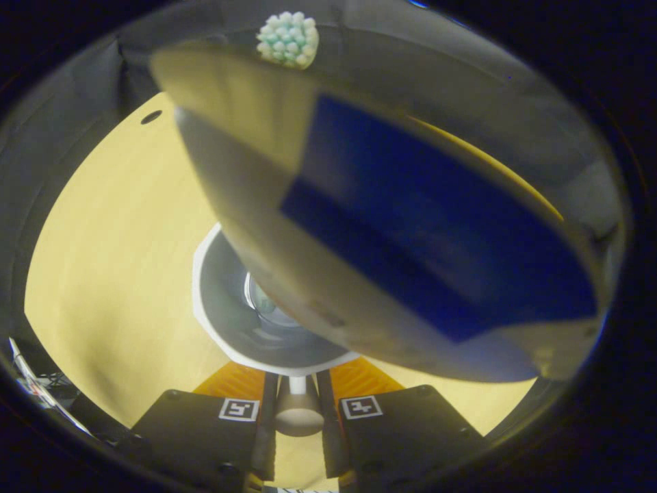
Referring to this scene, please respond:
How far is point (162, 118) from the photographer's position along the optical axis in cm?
26.0

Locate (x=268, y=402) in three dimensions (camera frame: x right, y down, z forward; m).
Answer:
(-0.020, 0.068, 0.062)

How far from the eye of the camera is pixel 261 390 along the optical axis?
0.232ft

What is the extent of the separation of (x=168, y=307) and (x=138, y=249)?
0.307 ft

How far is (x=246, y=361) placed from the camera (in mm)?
72

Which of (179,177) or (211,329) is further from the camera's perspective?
(179,177)

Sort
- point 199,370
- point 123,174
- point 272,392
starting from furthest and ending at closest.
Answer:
1. point 123,174
2. point 199,370
3. point 272,392

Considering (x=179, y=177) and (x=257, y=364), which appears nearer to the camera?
(x=257, y=364)

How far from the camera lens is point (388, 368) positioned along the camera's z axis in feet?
0.605

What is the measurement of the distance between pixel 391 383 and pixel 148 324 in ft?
0.819

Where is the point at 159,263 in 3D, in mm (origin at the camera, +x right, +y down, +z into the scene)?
(-188, 20, 193)

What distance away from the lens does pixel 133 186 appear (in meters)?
0.215

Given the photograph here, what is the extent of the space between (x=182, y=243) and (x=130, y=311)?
0.404 feet

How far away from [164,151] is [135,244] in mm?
169

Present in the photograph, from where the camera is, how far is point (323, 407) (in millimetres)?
63

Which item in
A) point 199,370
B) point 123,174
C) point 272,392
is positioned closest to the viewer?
point 272,392

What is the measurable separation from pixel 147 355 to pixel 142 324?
43 mm

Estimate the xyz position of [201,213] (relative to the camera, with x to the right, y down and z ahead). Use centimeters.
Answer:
(-14.0, -4.4, 21.5)

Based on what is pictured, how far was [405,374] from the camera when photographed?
18.5 centimetres

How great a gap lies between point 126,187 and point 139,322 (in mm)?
225

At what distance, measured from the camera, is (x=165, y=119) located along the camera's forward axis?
259 millimetres

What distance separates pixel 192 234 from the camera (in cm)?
20.7

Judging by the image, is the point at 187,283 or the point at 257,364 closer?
the point at 257,364
